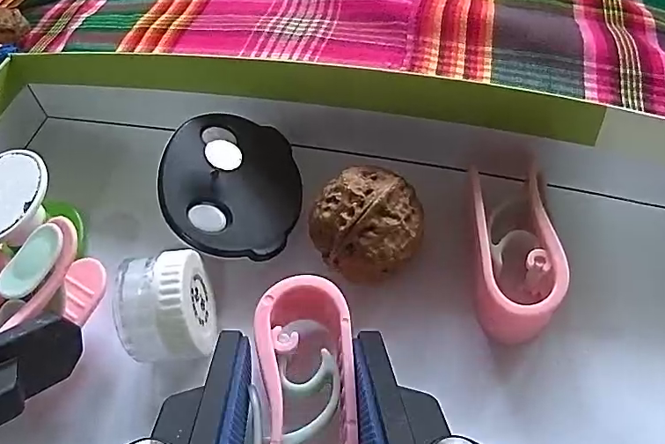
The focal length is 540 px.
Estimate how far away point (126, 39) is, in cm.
23.1
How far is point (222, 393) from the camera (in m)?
0.095
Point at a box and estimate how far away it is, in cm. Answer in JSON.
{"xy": [646, 375], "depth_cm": 11.2}
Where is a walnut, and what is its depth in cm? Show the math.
Position in the image: (368, 216)
Opposite edges: (323, 257), (412, 187)
Size in pixels = √((412 - 323)² + (257 - 187)²) = 113 px
True size ≈ 2.9 cm
Depth = focal length × true size / size in pixels = 540 × 2.9 / 113 = 13.9 cm
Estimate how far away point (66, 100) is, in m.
0.191
